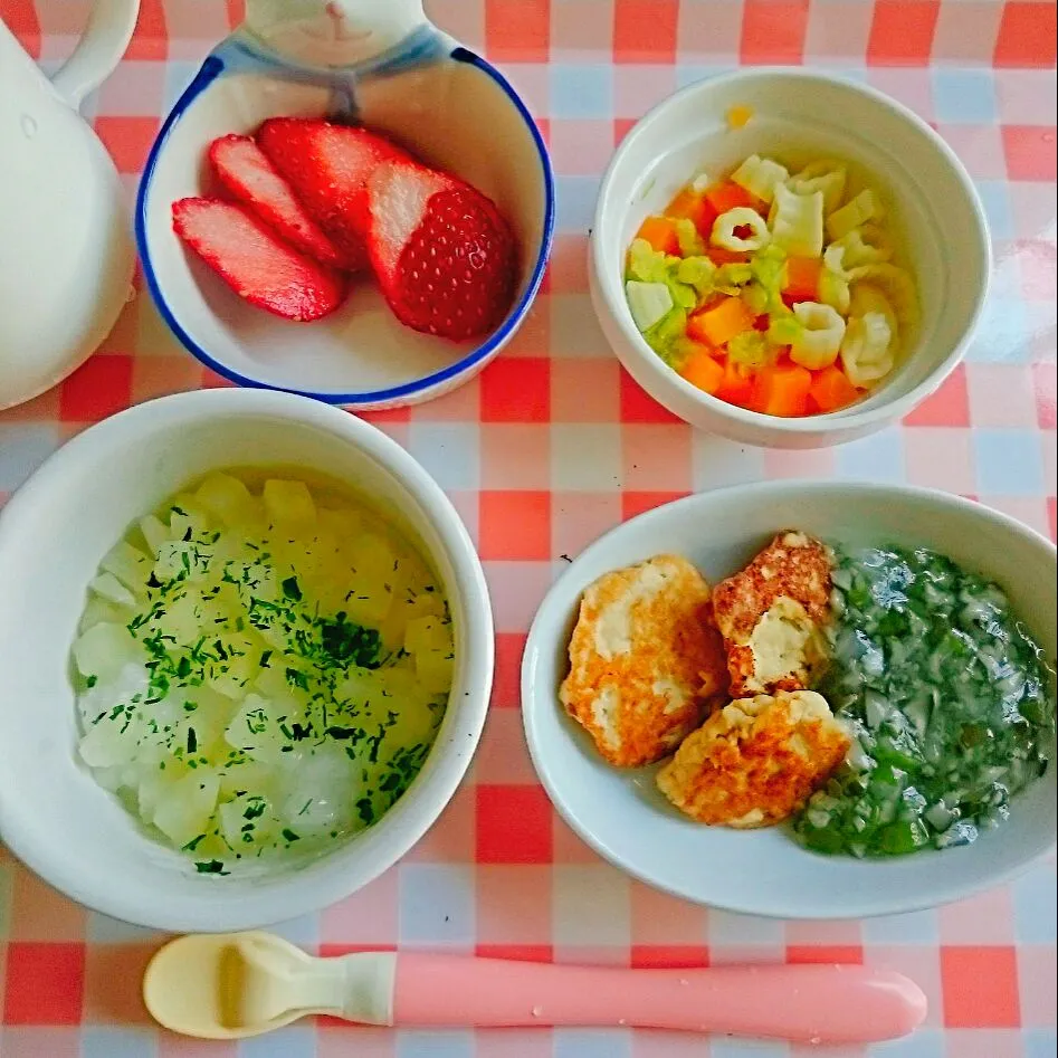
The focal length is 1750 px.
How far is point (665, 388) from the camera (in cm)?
29.5
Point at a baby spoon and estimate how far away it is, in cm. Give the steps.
Location: (512, 993)
Opposite edges: (143, 982), (925, 1004)
Span in the image = √((925 - 143)² + (1004 - 982)²) = 782 px
Actual span ≈ 13.2 cm
Distance from the camera = focal length · actual span / span in the image = 1750 · 13.2 / 782 = 29.5 cm
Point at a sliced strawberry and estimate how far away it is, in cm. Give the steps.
Location: (439, 250)
Opposite edges: (388, 163), (486, 331)
Span in the image = √((486 - 388)² + (331 - 163)²) = 194 px
Actual span ≈ 3.4 cm
Distance from the camera = focal length · actual span / span in the image = 1750 · 3.4 / 194 = 30.7 cm
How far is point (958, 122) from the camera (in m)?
0.34
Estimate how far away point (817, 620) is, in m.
0.30
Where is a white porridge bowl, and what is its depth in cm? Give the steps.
Location: (800, 139)
Opposite edges: (609, 165), (984, 296)
Span in the image = √((984 - 609)² + (296 - 165)²) = 397 px
Actual span ≈ 7.1 cm
Distance from the camera = focal length · actual span / span in the image = 1750 · 7.1 / 397 = 31.3 cm
